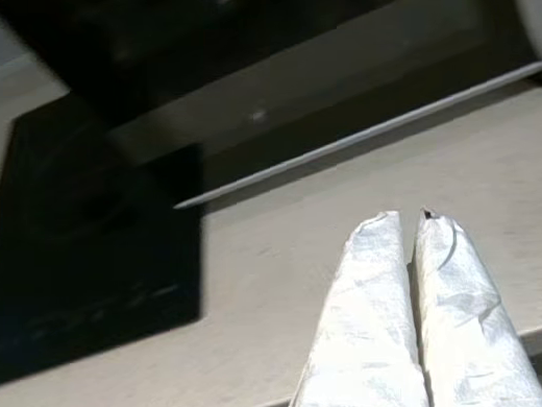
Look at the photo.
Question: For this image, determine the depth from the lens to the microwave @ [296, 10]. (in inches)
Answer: 20.6 in

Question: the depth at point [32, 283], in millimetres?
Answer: 758 mm

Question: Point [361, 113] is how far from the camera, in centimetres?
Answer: 60.0 cm

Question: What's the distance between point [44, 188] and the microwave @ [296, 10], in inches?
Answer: 18.1 in

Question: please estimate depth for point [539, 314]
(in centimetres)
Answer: 47.2 cm

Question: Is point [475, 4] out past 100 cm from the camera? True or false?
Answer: False

